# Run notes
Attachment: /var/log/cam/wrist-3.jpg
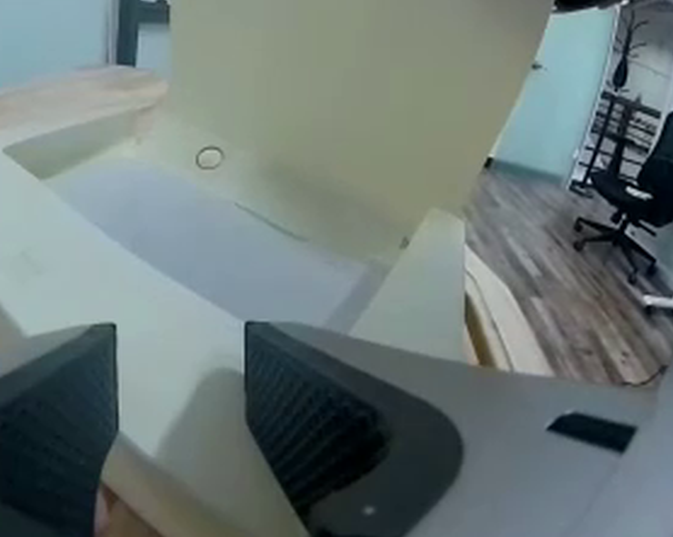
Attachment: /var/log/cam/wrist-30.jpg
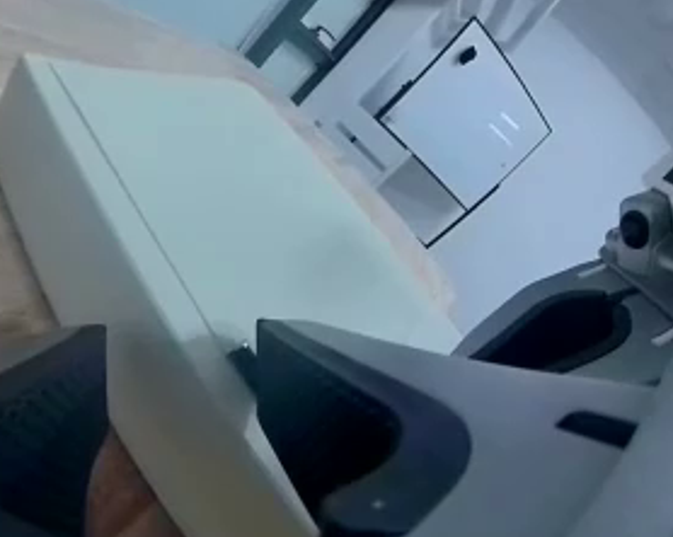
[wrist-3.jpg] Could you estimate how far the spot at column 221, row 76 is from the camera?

11 in

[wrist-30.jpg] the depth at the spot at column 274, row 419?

4 in

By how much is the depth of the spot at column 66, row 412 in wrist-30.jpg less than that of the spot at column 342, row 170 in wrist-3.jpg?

9 in

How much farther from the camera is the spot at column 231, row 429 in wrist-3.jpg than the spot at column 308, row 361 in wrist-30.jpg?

1 in

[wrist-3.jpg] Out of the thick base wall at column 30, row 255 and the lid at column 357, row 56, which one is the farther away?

the lid

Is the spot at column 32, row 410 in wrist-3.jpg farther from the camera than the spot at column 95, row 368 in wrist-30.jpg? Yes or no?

no

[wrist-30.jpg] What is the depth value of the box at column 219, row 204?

5 in

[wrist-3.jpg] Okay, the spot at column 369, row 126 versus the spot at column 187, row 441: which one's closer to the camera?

the spot at column 187, row 441

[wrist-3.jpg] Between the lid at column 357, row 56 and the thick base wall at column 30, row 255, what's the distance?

10 in

